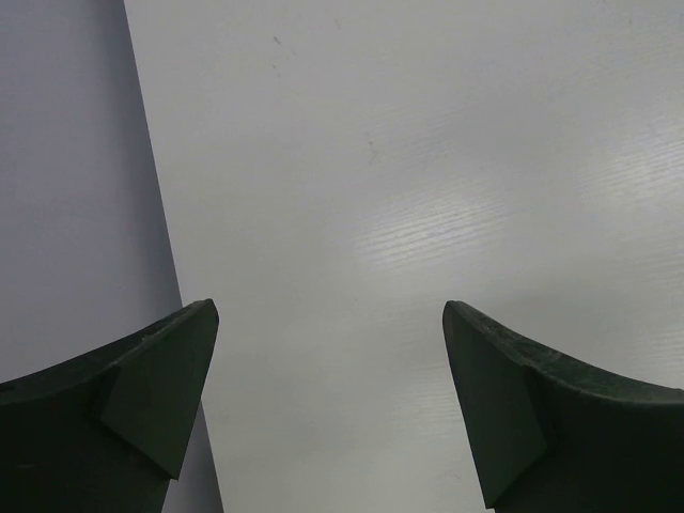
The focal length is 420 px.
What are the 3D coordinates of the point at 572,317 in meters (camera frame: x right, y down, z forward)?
(0.155, 0.038, 0.284)

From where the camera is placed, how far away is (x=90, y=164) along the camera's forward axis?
0.376 meters

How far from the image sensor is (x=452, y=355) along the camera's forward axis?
0.138 m

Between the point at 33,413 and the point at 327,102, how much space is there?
31.9cm

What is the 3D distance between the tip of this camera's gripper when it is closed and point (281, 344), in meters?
0.220

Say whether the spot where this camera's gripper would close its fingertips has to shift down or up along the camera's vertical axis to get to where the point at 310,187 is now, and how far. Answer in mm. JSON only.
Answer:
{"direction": "up", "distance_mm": 78}

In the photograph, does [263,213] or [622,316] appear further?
[263,213]

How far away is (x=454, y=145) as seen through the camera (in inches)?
12.12

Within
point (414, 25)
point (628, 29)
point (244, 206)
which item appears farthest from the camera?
point (244, 206)

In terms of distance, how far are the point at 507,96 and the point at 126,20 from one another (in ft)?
1.225

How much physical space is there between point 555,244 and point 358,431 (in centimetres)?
20.6

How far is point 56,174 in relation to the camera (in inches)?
13.79

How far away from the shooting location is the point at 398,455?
325mm

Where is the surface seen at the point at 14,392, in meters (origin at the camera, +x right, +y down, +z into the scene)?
(-0.056, 0.022, 0.071)

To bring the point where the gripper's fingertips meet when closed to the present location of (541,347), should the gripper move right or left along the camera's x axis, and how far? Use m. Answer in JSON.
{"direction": "right", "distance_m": 0.051}

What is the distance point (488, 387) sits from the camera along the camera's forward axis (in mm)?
103

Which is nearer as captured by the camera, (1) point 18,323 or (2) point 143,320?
(1) point 18,323

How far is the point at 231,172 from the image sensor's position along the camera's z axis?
0.370 meters

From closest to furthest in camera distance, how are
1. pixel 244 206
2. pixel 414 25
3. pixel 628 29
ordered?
1. pixel 628 29
2. pixel 414 25
3. pixel 244 206

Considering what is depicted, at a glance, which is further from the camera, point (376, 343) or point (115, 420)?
point (376, 343)

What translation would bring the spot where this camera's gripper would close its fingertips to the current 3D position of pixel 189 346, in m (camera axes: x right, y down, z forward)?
(-0.040, 0.009, -0.025)

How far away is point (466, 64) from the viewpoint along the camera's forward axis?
30.4cm

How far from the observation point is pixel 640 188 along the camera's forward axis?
0.270 m

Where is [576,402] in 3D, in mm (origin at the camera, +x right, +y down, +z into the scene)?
(36, 22, 65)

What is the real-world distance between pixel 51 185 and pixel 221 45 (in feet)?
0.620

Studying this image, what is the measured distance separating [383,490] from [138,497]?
0.914 feet

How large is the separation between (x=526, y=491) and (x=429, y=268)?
237 millimetres
